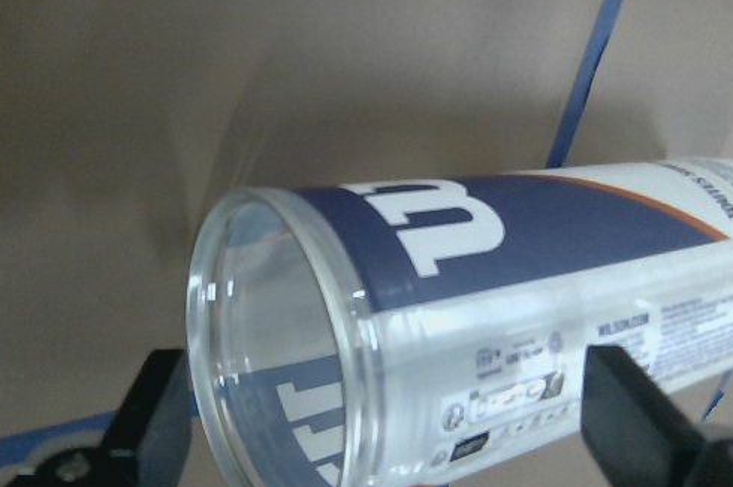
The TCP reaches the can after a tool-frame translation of zero centimetres to the right, two centimetres up and two centimetres back.
